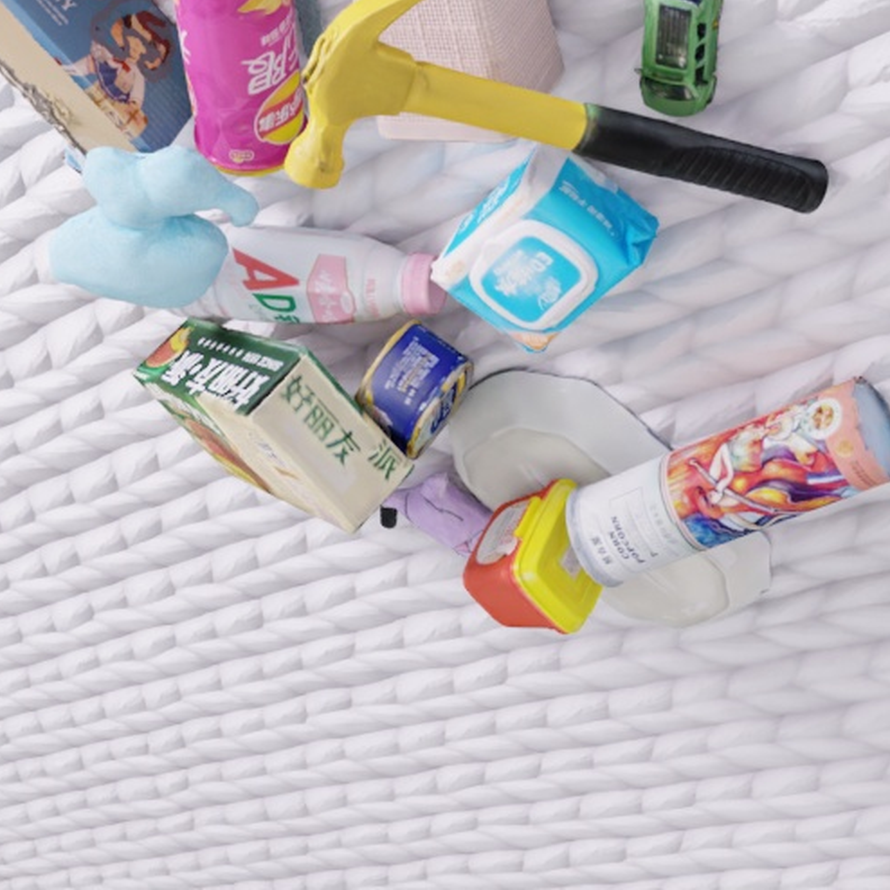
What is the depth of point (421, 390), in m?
1.076
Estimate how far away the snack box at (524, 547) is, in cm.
113.4
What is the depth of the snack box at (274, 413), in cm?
112.6
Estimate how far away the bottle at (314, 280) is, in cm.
109.8
